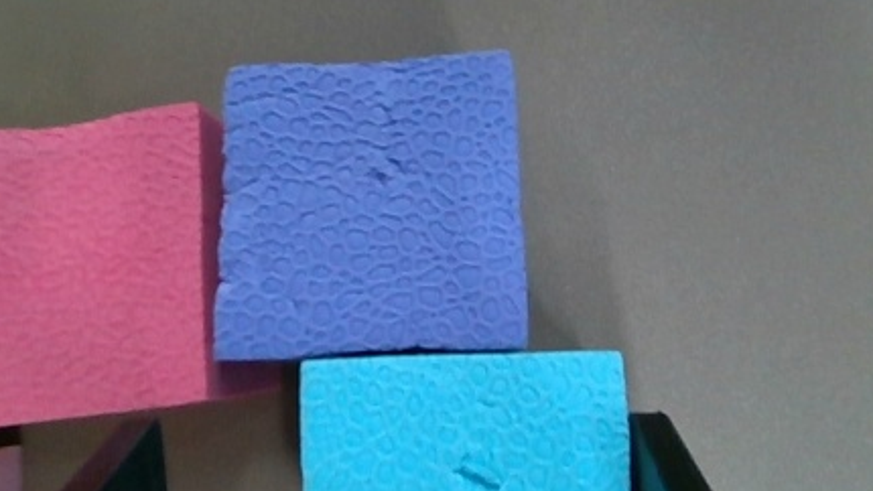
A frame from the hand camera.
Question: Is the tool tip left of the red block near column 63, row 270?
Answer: no

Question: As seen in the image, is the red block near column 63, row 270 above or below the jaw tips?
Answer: above

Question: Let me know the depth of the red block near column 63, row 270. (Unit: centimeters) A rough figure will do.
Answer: 15 centimeters

